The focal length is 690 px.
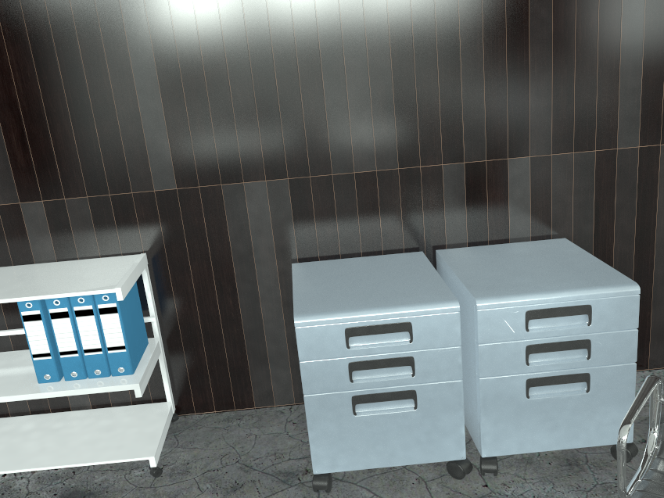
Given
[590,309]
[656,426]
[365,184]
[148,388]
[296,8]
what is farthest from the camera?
[148,388]

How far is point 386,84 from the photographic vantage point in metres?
2.32

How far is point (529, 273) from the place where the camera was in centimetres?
214

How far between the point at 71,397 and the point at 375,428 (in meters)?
1.24

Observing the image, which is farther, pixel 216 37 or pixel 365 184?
pixel 365 184

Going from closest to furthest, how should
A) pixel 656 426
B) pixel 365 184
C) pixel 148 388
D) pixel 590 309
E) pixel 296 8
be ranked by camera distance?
pixel 656 426
pixel 590 309
pixel 296 8
pixel 365 184
pixel 148 388

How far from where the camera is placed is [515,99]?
2367mm

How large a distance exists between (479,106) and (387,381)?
3.26 feet

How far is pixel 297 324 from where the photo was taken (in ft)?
6.36

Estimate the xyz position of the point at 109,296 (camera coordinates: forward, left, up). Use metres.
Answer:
(2.13, 0.69, -0.15)

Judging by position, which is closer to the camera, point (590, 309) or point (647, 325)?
point (590, 309)

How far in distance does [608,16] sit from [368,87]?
824 mm

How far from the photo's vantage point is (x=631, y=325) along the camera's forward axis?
2.01 metres

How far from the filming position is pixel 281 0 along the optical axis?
7.34ft

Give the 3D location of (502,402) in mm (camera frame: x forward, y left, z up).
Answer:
(2069, -506, -455)

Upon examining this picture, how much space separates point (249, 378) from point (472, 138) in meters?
1.21

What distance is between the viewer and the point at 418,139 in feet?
7.82

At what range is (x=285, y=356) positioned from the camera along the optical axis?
2.61 m

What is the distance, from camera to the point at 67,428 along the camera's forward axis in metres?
2.48

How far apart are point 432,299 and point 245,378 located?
956 millimetres

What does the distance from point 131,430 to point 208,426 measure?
290 mm

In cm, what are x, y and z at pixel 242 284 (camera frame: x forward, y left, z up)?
(250, 33, -13)

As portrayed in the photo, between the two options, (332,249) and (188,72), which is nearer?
(188,72)
